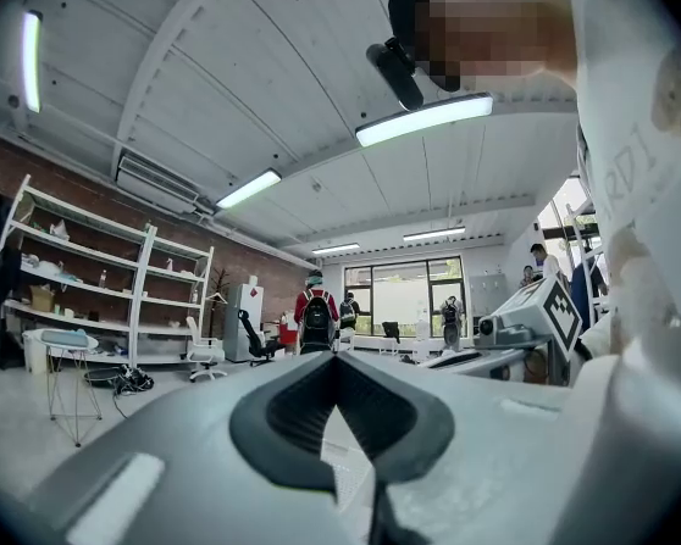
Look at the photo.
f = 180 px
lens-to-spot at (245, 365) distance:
296 cm
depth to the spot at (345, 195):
283 cm
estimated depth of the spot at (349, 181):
247 cm
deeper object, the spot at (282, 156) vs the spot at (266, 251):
the spot at (266, 251)
